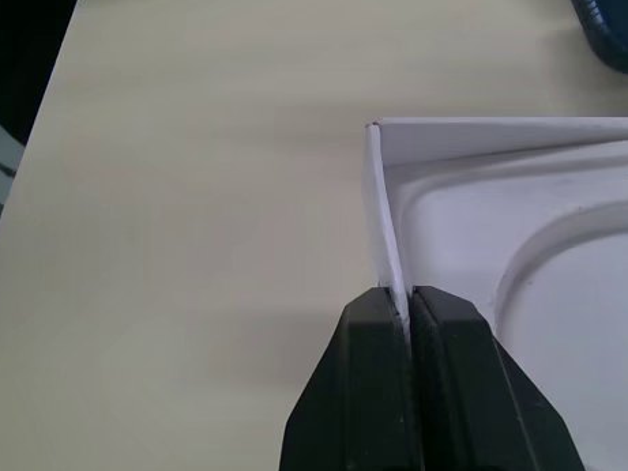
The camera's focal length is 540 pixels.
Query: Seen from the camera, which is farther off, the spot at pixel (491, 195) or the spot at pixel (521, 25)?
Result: Of the spot at pixel (491, 195) and the spot at pixel (521, 25), the more remote from the camera is the spot at pixel (521, 25).
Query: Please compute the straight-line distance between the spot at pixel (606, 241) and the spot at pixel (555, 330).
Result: A string stretched from the spot at pixel (606, 241) to the spot at pixel (555, 330) would measure 1.0 in.
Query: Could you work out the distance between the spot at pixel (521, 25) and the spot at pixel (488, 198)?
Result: Straight-line distance, the spot at pixel (521, 25) to the spot at pixel (488, 198): 4.5 in.
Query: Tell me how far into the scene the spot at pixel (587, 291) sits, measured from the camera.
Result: In camera coordinates, the spot at pixel (587, 291) has a depth of 4.1 in.
